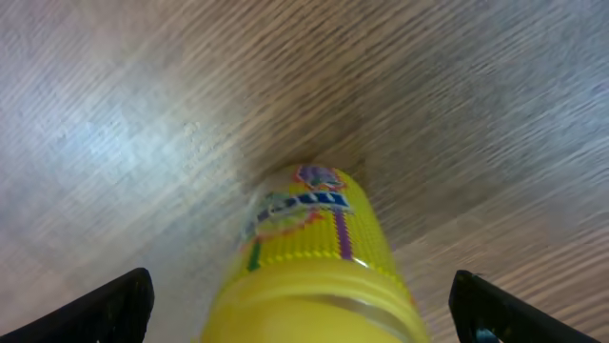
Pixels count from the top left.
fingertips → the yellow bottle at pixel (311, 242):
2.0 cm
